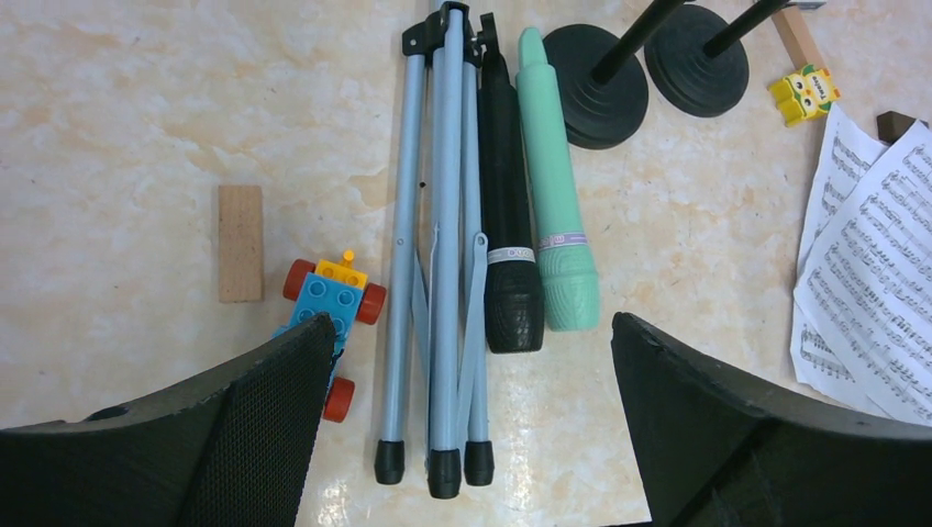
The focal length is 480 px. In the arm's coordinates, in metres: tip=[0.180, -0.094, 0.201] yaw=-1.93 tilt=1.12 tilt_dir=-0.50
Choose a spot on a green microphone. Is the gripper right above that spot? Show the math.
Green microphone: at (564, 253)
Going straight down, the gripper lands at: (396, 349)
Gap right in the picture ~ 0.114 m
Gap up in the picture ~ 0.069 m
Picture right, in the arm's axes = (cos(yaw), sin(yaw)) = (cos(-1.93), sin(-1.93)) = (-0.352, -0.936)
Picture up, in the arm's axes = (-sin(yaw), cos(yaw)) = (0.936, -0.352)
Move = gap right * picture right + gap up * picture up = 0.114 * (-0.352, -0.936) + 0.069 * (0.936, -0.352) = (0.024, -0.131) m
New position = tip + move = (0.180, -0.094) + (0.024, -0.131) = (0.204, -0.225) m
Distance to move = sqrt(0.024**2 + (-0.131)**2) = 0.133 m
Lined up (within 0.02 m)? 0.133 >= 0.02, so no
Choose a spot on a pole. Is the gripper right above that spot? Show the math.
Pole: at (749, 24)
Going straight down, the gripper lands at: (396, 349)
Gap right in the picture ~ 0.276 m
Gap up in the picture ~ 0.274 m
Picture right, in the arm's axes = (cos(yaw), sin(yaw)) = (cos(-1.93), sin(-1.93)) = (-0.352, -0.936)
Picture up, in the arm's axes = (-sin(yaw), cos(yaw)) = (0.936, -0.352)
Move = gap right * picture right + gap up * picture up = 0.276 * (-0.352, -0.936) + 0.274 * (0.936, -0.352) = (0.159, -0.355) m
New position = tip + move = (0.180, -0.094) + (0.159, -0.355) = (0.339, -0.449) m
Distance to move = sqrt(0.159**2 + (-0.355)**2) = 0.389 m
Lined up (within 0.02 m)? 0.389 >= 0.02, so no
